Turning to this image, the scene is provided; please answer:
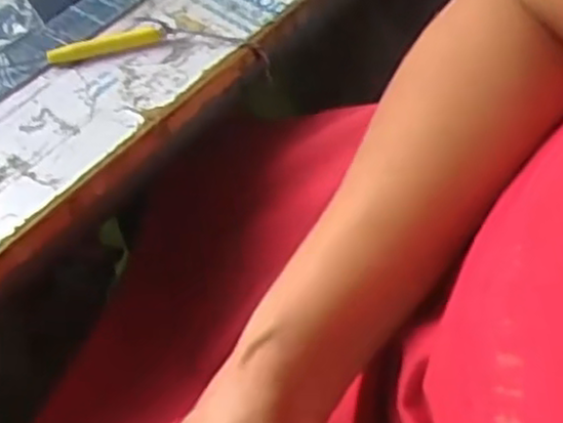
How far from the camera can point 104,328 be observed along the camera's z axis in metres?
0.48

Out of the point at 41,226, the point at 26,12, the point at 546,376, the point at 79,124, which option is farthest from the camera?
the point at 26,12

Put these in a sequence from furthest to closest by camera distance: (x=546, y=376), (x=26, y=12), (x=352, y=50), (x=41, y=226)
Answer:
(x=352, y=50), (x=26, y=12), (x=41, y=226), (x=546, y=376)

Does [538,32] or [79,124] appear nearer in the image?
[538,32]

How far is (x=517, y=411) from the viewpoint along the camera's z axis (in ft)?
0.88

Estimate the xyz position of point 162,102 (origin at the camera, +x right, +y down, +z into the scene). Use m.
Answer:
(-0.075, -0.069, 0.480)

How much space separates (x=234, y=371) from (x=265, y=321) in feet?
0.08

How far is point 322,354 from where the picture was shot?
0.32 metres

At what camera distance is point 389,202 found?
1.115 feet

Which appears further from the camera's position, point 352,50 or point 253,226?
point 352,50

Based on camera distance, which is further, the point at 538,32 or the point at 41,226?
the point at 41,226

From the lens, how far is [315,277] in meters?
0.32

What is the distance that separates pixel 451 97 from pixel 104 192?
0.22m

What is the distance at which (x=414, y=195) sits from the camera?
34.2 cm

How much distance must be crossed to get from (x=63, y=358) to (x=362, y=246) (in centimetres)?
23.3

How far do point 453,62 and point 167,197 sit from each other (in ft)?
0.70

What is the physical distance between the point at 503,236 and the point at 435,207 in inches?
1.60

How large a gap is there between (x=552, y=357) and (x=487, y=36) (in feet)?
0.50

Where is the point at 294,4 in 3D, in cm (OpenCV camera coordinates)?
(0.9, -14.6, 53.9)

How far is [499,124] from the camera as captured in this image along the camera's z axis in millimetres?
344

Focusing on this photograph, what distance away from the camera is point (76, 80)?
1.618 ft

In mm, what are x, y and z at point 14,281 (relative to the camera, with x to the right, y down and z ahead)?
(-150, 39, 427)

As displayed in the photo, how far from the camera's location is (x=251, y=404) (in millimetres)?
301
